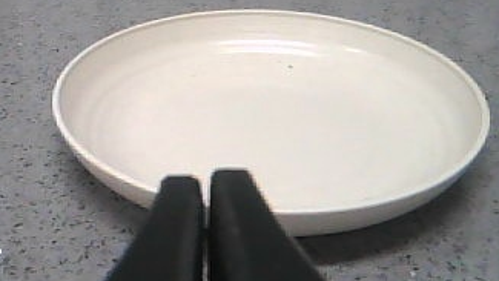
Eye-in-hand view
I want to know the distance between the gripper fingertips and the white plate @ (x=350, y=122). 10.1 in
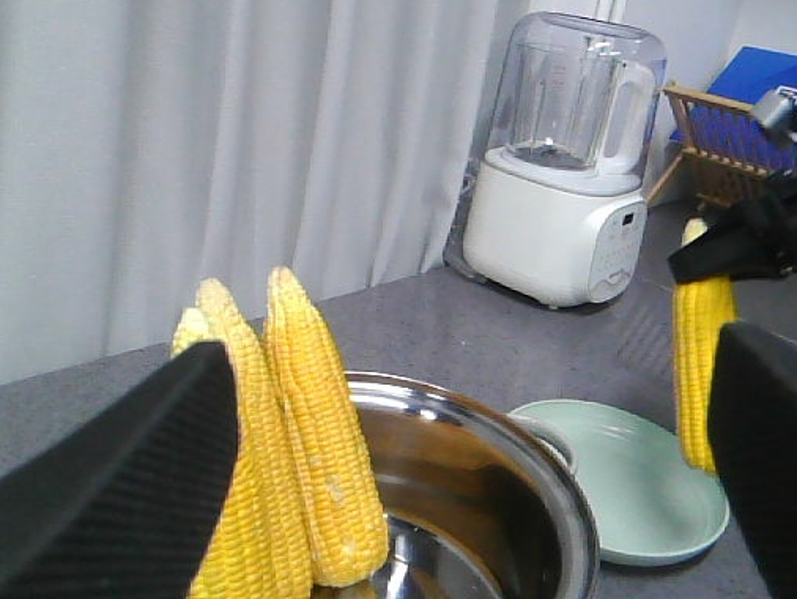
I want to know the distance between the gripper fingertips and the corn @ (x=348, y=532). 14.1 in
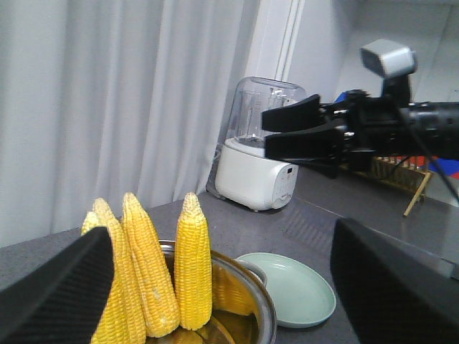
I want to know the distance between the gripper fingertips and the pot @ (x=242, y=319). 14.9 in
